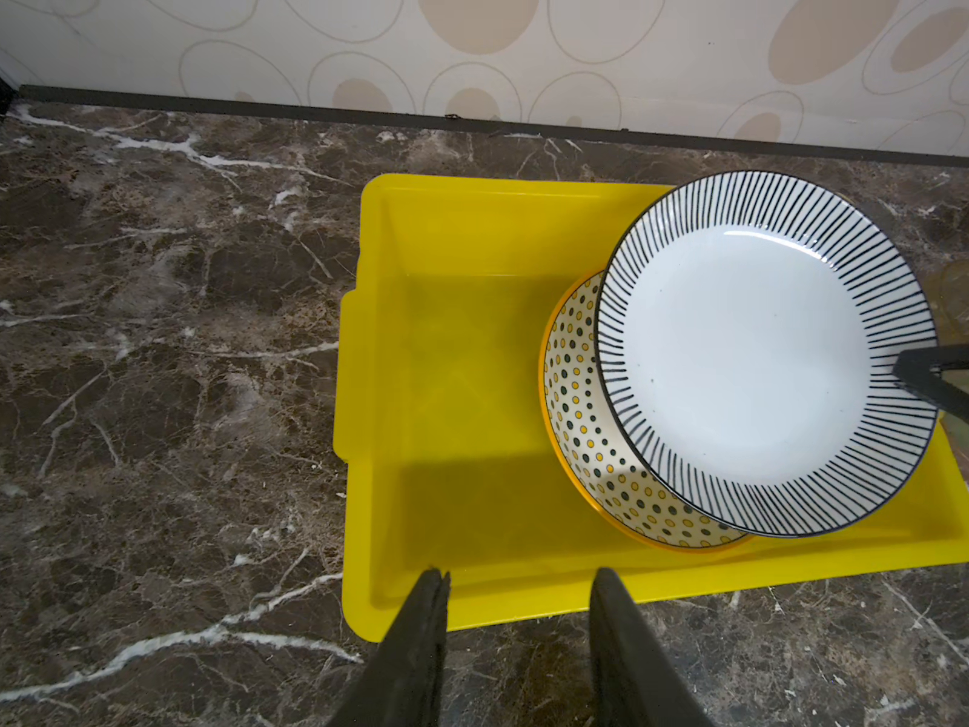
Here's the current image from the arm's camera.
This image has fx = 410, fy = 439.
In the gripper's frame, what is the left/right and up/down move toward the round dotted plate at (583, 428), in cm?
Right by 4.9 cm, then down by 7.8 cm
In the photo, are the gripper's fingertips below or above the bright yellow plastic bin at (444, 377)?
Below
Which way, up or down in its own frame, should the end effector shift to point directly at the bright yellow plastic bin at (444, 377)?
Down
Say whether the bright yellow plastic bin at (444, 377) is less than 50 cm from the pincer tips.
Yes
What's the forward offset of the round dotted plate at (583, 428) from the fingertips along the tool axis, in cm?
Around 17.5 cm
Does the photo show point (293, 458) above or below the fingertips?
Above
